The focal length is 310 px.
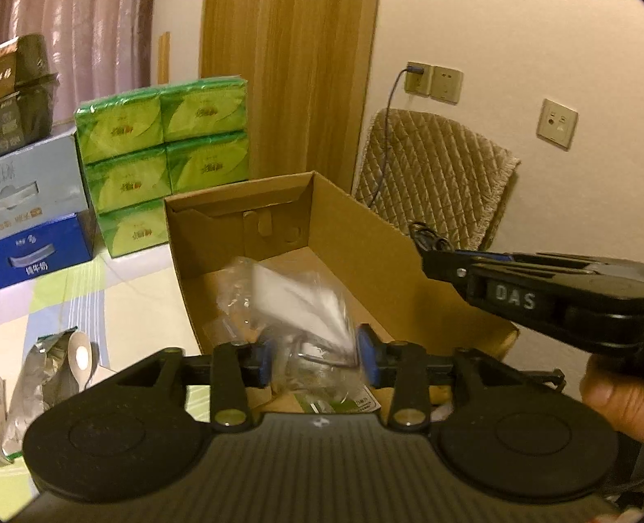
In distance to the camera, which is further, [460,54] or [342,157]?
[342,157]

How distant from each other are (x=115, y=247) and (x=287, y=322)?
43.0 cm

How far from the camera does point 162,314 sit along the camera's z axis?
0.353 metres

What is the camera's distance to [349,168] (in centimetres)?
96.1

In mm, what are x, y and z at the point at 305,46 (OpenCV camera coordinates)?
(-40, -536, 624)

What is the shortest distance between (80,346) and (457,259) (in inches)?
15.39

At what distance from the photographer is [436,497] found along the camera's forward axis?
38 mm

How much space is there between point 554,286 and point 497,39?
71.3 cm

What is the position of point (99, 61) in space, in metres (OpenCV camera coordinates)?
(-0.949, -0.844, 0.820)

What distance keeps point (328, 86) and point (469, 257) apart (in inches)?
29.53

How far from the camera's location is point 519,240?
2.017 feet

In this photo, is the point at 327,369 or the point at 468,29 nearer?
the point at 327,369

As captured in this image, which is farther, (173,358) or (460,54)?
(460,54)

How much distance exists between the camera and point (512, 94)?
1.655 ft

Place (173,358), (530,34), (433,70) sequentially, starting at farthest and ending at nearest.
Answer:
(433,70) → (530,34) → (173,358)

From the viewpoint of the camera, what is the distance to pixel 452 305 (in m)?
0.262

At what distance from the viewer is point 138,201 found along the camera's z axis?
1.315 feet

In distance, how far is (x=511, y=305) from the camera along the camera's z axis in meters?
0.108

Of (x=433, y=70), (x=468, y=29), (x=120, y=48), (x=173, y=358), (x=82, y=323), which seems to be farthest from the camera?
(x=120, y=48)

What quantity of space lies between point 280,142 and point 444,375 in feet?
2.497

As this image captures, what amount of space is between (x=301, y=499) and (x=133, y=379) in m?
0.061

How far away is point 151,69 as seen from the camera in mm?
969

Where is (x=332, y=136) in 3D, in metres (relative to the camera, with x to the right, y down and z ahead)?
(0.030, -0.369, 0.848)
